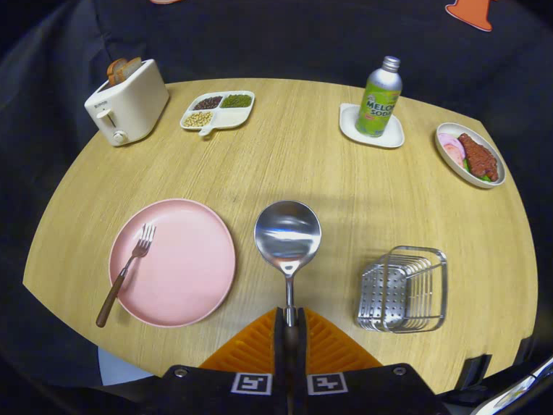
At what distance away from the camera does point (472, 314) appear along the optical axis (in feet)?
0.761

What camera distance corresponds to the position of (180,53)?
619mm

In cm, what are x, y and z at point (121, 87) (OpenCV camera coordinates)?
(-30.6, -27.1, 32.9)

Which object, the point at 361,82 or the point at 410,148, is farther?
the point at 361,82

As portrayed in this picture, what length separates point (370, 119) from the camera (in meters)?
0.391

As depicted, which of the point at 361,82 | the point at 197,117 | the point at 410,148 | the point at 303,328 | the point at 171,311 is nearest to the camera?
the point at 303,328

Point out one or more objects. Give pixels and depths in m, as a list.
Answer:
- spoon [288,236]: 0.153 m
- table [314,162]: 0.404 m
- small white coaster [394,139]: 0.426 m

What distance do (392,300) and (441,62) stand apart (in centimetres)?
71.6

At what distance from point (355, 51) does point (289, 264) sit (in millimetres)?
686

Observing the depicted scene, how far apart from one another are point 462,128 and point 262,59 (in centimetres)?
61.5

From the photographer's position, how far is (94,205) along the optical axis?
1.247 ft

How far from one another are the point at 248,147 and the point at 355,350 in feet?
1.360

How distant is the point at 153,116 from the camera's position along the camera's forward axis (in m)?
0.466

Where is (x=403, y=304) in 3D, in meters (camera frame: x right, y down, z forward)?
(0.170, 0.149, 0.261)

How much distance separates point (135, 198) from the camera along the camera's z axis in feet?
1.259

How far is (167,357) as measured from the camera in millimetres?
243

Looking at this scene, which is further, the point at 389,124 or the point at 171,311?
the point at 389,124

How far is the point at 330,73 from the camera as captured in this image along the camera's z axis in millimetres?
601
